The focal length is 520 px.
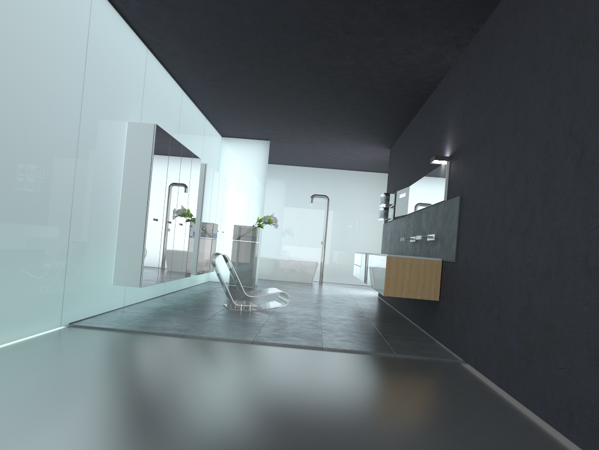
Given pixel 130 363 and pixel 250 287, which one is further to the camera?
pixel 250 287

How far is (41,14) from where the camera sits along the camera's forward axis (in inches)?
187

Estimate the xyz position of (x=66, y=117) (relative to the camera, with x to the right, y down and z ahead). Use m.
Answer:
(-2.41, -1.23, 5.38)

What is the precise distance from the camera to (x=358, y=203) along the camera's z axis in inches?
677

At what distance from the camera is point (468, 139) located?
6.14 metres

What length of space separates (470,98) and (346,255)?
11180mm

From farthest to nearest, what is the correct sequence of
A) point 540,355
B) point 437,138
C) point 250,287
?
point 250,287
point 437,138
point 540,355

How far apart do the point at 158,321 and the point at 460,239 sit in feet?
12.5

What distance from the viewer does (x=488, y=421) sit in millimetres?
3603

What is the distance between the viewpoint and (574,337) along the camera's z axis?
10.9 ft

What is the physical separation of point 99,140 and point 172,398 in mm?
3804

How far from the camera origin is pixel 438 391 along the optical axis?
4.32 m

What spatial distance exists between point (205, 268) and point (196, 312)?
3.35 metres

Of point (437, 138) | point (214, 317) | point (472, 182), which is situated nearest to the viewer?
point (472, 182)

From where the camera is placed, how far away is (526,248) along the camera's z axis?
4185 mm

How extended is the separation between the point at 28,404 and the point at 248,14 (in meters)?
4.86

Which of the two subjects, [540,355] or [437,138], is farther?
[437,138]

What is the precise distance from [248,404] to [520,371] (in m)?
2.17

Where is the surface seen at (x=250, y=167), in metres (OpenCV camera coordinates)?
(-1.27, -1.79, 13.49)

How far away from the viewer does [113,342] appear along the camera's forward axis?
16.9ft

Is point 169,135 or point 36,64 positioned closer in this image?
point 36,64

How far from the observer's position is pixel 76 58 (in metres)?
5.49

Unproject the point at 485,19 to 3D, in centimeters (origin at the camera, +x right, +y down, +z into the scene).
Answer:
(208, -242, 581)
